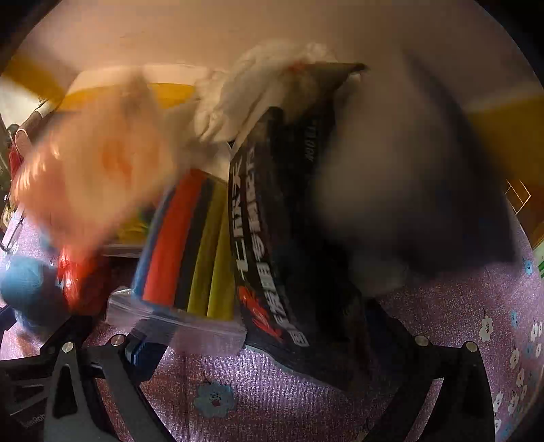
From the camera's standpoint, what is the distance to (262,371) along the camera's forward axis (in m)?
0.10

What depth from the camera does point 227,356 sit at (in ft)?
0.34

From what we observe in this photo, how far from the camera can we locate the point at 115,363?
5.1 cm

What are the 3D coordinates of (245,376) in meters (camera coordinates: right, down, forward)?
(-0.013, 0.080, 0.099)

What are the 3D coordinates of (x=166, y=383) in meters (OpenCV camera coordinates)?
(-0.062, 0.090, 0.092)

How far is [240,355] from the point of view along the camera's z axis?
4.15 inches

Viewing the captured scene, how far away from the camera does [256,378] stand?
0.10 meters

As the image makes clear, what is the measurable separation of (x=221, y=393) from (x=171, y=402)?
34 millimetres

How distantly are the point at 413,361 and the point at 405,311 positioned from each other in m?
0.07

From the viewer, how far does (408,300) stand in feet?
0.38

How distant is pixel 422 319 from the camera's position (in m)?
0.11

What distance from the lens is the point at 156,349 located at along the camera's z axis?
0.245ft

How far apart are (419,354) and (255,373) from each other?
8.5cm

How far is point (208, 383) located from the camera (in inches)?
3.73

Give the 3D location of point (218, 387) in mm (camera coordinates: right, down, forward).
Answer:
(-28, 87, 94)
